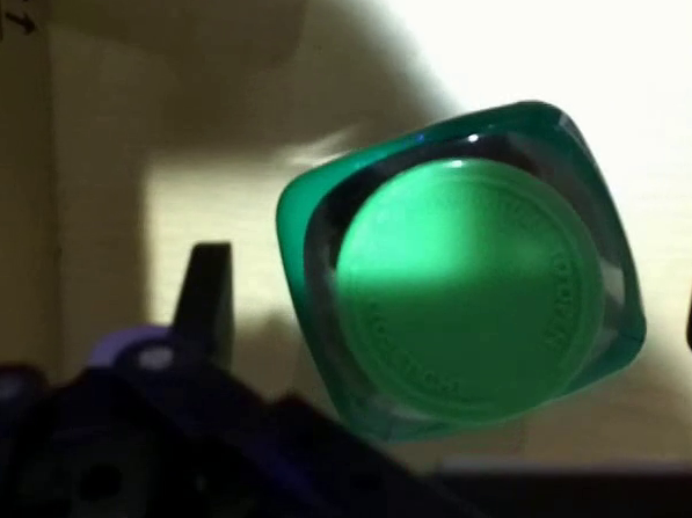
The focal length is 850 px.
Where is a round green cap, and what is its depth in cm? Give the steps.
Position in the image: (466, 263)
Edge pixels: (335, 291), (602, 291)
Apparent span = 602 - 335 = 267 px
True span: about 5.5 cm
Depth = focal length * true span / apparent span = 850 * 5.5 / 267 = 17.5 cm
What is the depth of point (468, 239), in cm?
17.8
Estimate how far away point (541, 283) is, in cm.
17.5
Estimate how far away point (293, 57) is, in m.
0.383
